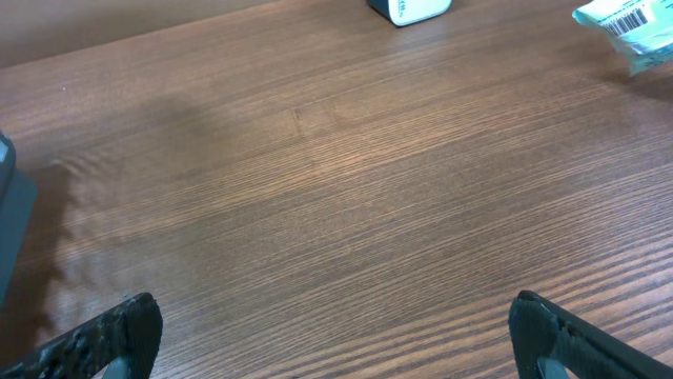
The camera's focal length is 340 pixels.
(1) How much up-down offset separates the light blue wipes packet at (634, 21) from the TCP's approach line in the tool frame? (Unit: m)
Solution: 0.074 up
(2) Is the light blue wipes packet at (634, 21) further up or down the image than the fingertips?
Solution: up
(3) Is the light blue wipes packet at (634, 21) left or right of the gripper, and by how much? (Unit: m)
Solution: 0.229 to the right
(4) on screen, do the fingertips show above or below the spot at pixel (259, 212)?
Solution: below
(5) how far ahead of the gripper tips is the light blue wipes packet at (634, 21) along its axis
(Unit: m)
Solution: 0.222
